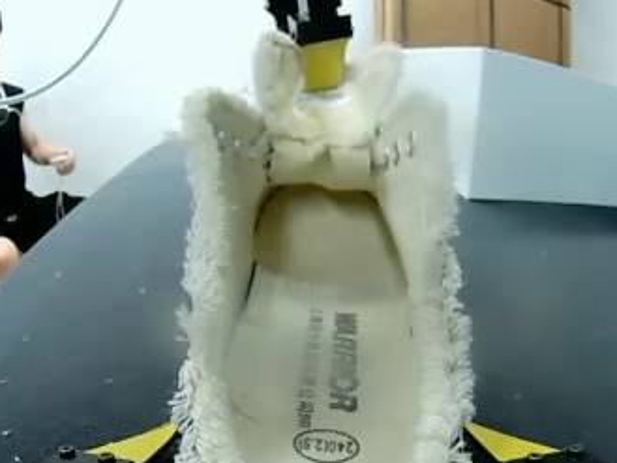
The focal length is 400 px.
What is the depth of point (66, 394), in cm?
13.5
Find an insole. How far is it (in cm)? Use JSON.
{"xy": [319, 360], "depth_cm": 12.6}
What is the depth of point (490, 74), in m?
0.28
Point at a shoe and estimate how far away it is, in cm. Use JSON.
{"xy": [325, 398], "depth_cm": 11.4}
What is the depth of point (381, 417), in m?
0.11
